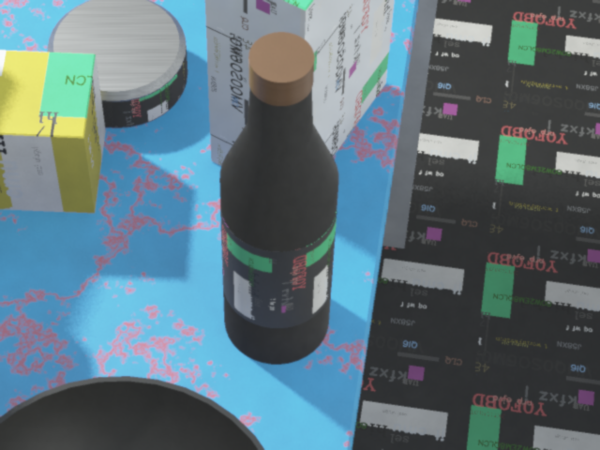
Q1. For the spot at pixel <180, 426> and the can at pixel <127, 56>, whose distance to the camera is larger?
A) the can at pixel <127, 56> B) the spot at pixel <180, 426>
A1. A

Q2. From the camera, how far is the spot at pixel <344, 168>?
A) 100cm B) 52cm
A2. A

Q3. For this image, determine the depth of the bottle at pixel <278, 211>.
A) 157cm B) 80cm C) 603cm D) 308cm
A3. B

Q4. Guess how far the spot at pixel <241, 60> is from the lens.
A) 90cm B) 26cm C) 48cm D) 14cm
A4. A

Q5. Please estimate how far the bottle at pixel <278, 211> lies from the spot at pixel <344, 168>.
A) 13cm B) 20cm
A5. B

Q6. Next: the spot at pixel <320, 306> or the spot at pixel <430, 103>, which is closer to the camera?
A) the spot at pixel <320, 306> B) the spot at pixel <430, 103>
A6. A

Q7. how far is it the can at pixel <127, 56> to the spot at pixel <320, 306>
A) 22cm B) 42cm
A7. A

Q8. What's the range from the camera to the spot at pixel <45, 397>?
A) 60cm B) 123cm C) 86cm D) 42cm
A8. C

